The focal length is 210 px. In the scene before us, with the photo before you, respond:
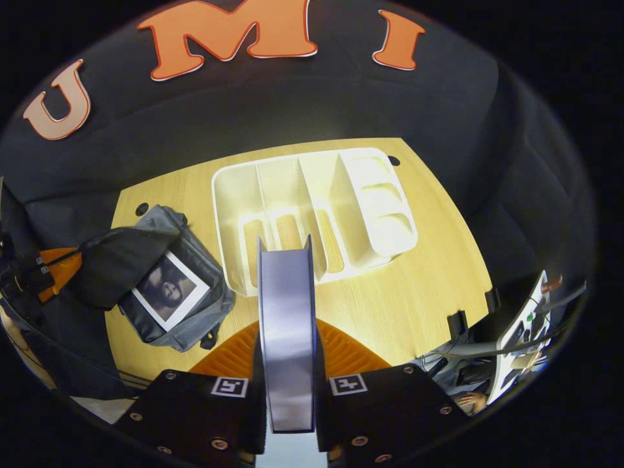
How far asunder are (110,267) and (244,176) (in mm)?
325

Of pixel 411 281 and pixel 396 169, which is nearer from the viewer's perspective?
pixel 411 281

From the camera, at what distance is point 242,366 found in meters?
0.08

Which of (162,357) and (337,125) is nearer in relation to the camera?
(162,357)

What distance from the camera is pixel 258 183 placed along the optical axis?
0.38 m

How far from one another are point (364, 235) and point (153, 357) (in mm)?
584

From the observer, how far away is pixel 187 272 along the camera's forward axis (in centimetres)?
38.5

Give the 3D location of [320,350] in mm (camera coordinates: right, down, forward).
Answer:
(7, 73, 98)

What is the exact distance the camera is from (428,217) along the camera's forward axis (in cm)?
53.6

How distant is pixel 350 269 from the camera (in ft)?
1.48

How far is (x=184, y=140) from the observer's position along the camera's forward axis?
1.459 ft

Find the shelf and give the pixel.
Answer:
[312, 208]

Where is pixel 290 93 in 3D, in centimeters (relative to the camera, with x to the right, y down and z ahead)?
(-3.5, -39.3, 39.9)

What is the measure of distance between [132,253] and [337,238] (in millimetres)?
436

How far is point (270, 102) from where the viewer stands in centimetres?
41.4

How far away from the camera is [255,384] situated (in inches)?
2.52

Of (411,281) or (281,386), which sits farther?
(411,281)

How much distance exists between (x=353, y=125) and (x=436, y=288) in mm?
581
